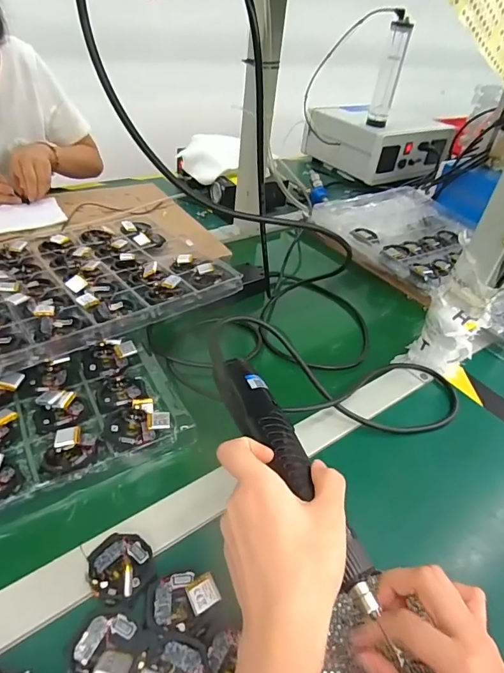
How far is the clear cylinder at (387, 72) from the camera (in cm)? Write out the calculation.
Edges: (405, 17), (374, 127)
Physical span ≈ 27.4 cm
Apparent span = √((405 − 374)² + (127 − 17)²) = 114 px
Focal length ≈ 420 px
Distance = focal length × physical span ÷ apparent span = 420 × 27.4 ÷ 114 = 100.9 cm
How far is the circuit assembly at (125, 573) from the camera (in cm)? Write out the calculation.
Edges: (115, 533), (114, 604)
Physical span ≈ 5.6 cm
Apparent span = √((115 − 114)² + (604 − 533)²) = 71 px
Distance = focal length × physical span ÷ apparent span = 420 × 5.6 ÷ 71 = 33.1 cm
